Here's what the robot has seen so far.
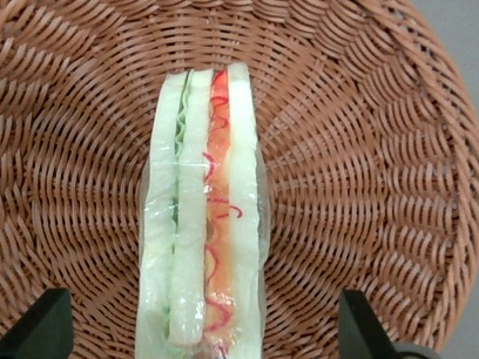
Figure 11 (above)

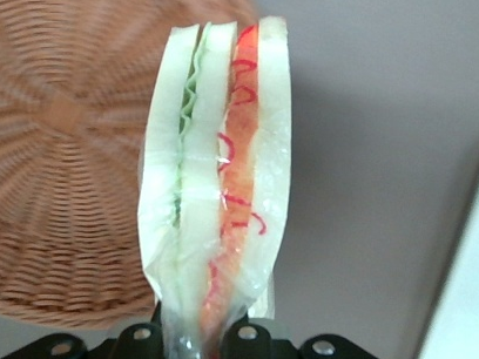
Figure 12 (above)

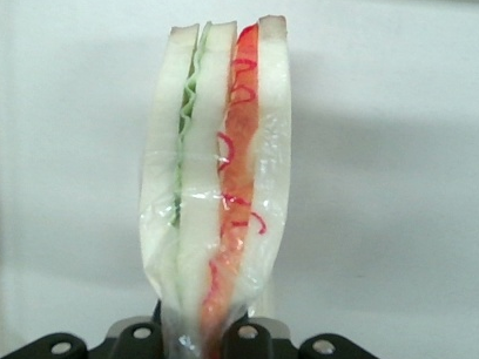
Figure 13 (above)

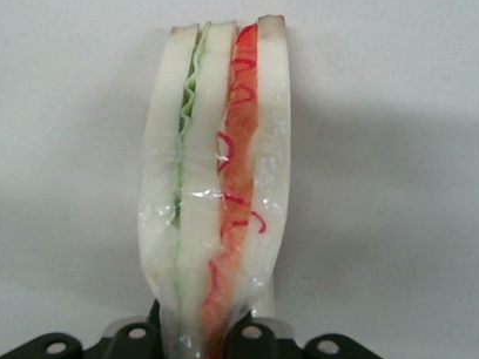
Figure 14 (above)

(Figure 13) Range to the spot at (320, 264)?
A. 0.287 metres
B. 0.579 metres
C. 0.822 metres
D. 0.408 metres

A

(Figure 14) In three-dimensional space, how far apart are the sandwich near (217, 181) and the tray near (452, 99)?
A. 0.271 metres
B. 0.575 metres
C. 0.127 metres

C

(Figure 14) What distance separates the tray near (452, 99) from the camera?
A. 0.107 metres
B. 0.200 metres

B

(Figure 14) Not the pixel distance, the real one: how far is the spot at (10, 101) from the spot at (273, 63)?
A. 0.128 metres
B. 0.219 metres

A

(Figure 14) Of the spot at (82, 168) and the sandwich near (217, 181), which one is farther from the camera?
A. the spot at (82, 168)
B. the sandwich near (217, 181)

A

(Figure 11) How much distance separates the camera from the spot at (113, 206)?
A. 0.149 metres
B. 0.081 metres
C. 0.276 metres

C

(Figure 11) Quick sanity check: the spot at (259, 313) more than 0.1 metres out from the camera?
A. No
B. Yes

B

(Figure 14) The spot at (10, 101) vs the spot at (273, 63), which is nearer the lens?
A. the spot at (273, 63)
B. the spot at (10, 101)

A

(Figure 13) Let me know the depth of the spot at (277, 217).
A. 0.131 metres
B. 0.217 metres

A

